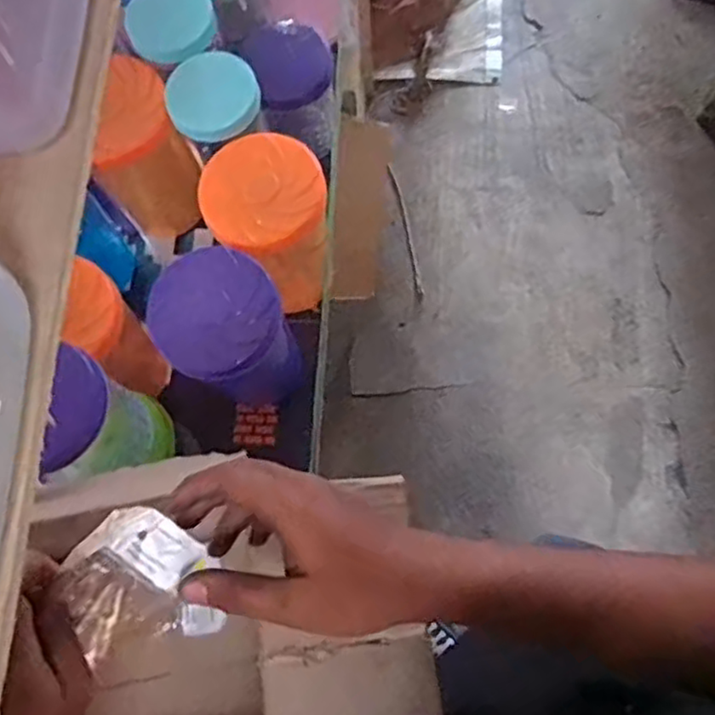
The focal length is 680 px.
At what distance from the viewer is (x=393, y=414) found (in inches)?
57.28

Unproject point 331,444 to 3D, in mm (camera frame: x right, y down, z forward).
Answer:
(-54, 183, 1429)

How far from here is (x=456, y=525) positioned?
4.606ft

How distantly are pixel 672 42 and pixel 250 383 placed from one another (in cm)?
142.1

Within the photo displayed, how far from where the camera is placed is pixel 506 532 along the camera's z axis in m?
1.397

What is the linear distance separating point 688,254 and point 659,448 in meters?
0.453

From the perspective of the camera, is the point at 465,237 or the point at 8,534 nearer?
the point at 8,534

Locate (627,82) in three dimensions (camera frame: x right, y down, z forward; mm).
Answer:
(640, -652, 1618)

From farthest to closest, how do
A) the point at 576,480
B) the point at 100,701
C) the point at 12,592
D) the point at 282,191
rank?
the point at 576,480 → the point at 282,191 → the point at 100,701 → the point at 12,592

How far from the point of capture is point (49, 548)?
45.5 cm

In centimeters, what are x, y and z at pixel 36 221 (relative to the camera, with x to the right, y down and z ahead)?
(-9.3, -3.9, 19.8)

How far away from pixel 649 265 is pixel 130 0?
3.962 feet

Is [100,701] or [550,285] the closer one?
[100,701]

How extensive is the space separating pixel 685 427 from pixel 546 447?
0.907 feet

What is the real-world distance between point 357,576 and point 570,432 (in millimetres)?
1149

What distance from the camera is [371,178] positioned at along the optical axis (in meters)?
1.546

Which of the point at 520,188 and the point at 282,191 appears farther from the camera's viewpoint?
the point at 520,188

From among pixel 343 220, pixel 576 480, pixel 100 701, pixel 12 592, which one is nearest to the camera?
pixel 12 592

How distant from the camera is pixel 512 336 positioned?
1.461 m

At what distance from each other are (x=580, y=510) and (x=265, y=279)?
1005 mm

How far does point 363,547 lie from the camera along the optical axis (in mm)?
356

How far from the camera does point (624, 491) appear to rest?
137.6 centimetres

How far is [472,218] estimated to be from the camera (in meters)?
1.551
